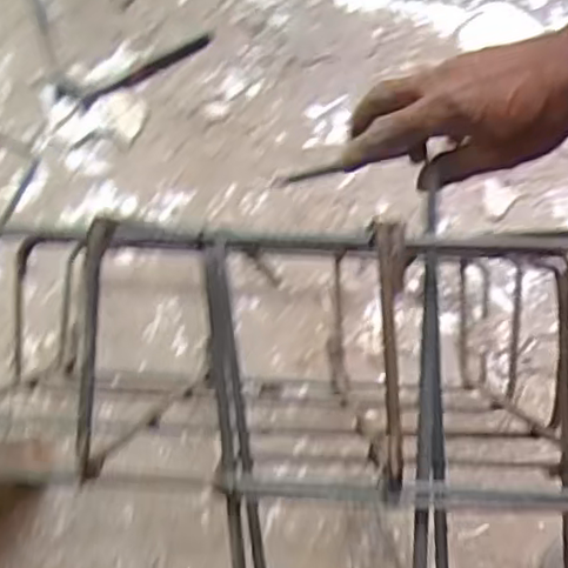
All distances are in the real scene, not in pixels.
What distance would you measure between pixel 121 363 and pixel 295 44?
18.98 inches

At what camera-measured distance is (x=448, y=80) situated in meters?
0.450

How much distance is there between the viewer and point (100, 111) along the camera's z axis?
3.289ft

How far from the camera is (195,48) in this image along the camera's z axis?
41.75 inches

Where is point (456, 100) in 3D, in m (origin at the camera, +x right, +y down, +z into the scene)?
(0.097, -0.103, 0.447)

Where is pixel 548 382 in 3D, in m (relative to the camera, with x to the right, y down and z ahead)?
(0.308, 0.115, 0.925)

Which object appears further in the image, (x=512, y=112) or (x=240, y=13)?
(x=240, y=13)

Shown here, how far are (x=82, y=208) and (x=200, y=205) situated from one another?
145mm

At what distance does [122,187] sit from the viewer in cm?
99.2

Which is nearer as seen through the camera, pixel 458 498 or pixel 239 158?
pixel 458 498

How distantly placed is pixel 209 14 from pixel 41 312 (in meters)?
0.467

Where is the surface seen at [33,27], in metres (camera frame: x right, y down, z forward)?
(-0.336, -0.344, 1.054)

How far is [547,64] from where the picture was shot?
44.0cm

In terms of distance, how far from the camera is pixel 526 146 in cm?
45.9

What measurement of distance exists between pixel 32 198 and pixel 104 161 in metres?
0.101

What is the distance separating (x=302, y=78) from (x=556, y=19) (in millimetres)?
374

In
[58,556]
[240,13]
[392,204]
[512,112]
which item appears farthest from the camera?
[240,13]

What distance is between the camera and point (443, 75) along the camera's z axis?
17.79 inches

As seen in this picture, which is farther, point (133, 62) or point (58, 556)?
point (133, 62)

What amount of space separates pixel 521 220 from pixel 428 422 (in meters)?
0.618

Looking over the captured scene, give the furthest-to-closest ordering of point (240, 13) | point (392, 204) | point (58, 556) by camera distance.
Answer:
point (240, 13), point (392, 204), point (58, 556)

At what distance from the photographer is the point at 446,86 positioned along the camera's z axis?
45.0cm

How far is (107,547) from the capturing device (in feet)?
2.821
